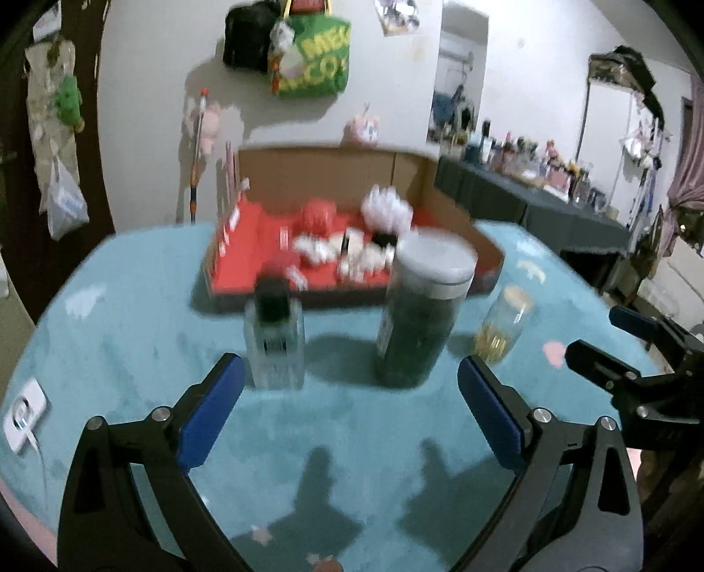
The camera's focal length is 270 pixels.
The real-world width of the black cap at pixel <272, 292> is close to 2.2 cm.
The distance from the camera to the blue cloth at pixel <368, 475> comes out to 16.1 cm.
Between the green bag and the black cap at pixel <272, 292>, the nearer to the camera turns out to be the black cap.
